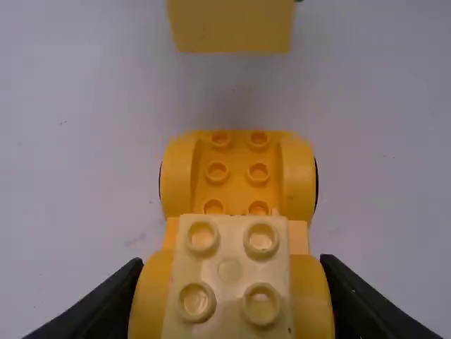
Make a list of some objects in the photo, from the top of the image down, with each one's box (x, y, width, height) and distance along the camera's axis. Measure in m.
1. yellow block: [167, 0, 128, 53]; 0.086 m
2. yellow block: [161, 131, 155, 93]; 0.103 m
3. yellow toy car base: [128, 131, 206, 208]; 0.072 m
4. yellow block: [161, 214, 134, 125]; 0.070 m

